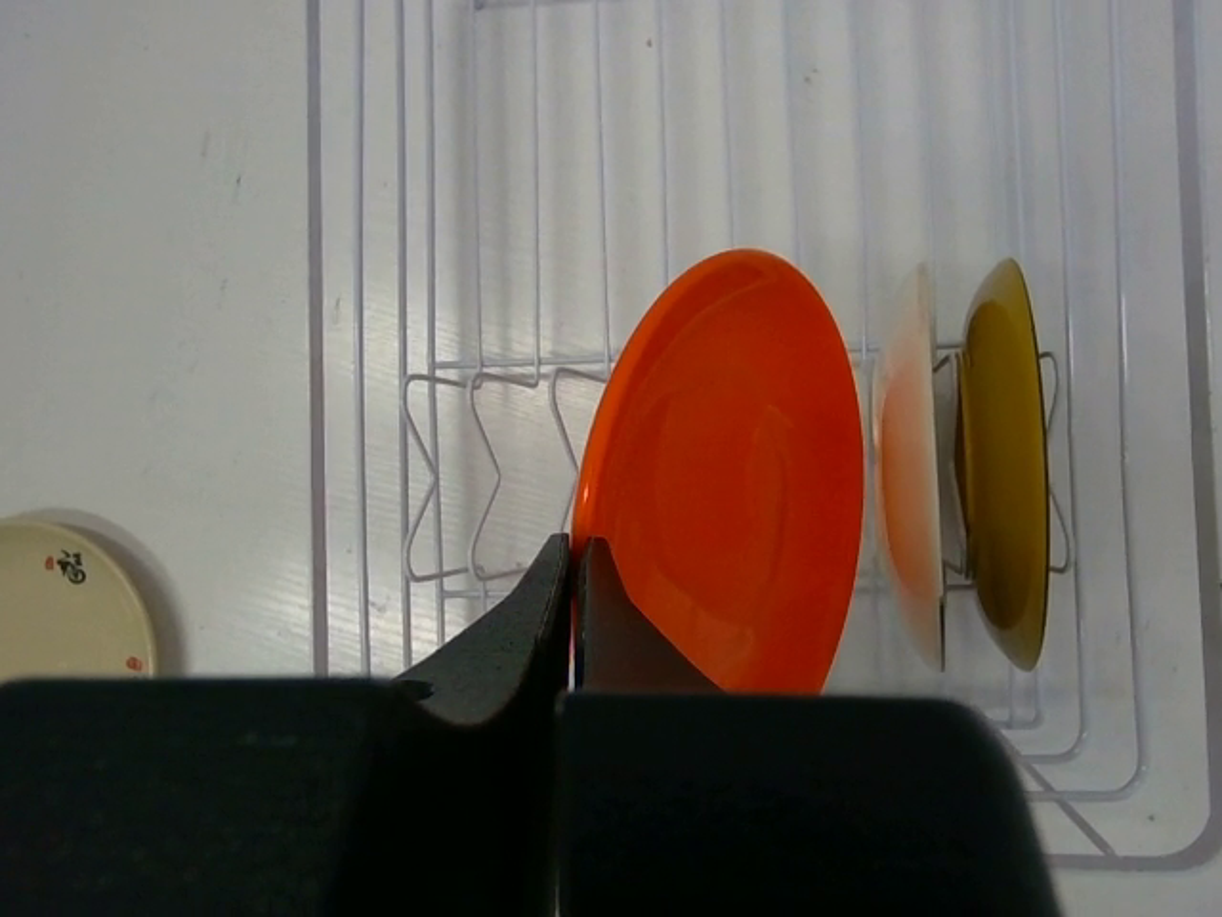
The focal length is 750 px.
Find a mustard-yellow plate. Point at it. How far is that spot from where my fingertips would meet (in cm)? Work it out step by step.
Where the fingertips would meet: pixel (578, 552), depth ≈ 14.9 cm
Mustard-yellow plate: pixel (1003, 444), depth ≈ 22.0 cm
Forward = object depth - fingertip depth = 22.0 - 14.9 = 7.1 cm
Right of the fingertips ≈ 12.3 cm
Down from the fingertips ≈ -2.3 cm
Total distance = √(forward² + right² + down²) = √(7.1² + 12.3² + (-2.3)²) = 14.4 cm
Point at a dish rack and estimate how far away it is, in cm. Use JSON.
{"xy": [527, 161], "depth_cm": 37.6}
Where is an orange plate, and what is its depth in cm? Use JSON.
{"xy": [722, 486], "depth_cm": 21.1}
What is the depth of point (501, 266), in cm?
37.5
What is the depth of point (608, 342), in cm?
36.8
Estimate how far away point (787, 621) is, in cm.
22.8
